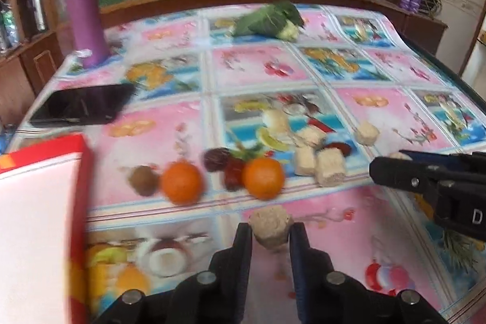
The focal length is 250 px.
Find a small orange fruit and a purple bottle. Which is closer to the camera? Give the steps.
Small orange fruit: at (263, 177), depth ~ 17.3 cm
Purple bottle: at (84, 33), depth ~ 29.0 cm
Depths: 17.3 < 29.0
Closer to the camera: small orange fruit
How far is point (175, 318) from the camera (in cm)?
5.7
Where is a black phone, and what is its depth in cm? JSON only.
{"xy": [99, 104], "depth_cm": 24.4}
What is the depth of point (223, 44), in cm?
38.3
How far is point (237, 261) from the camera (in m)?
0.089
